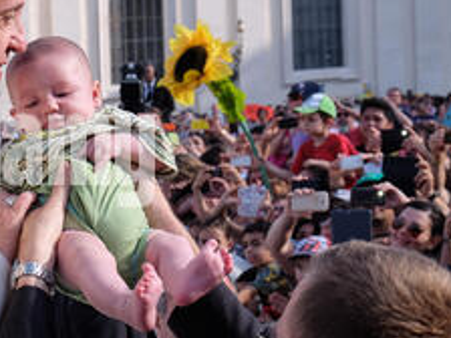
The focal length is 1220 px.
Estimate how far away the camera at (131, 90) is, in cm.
882.8
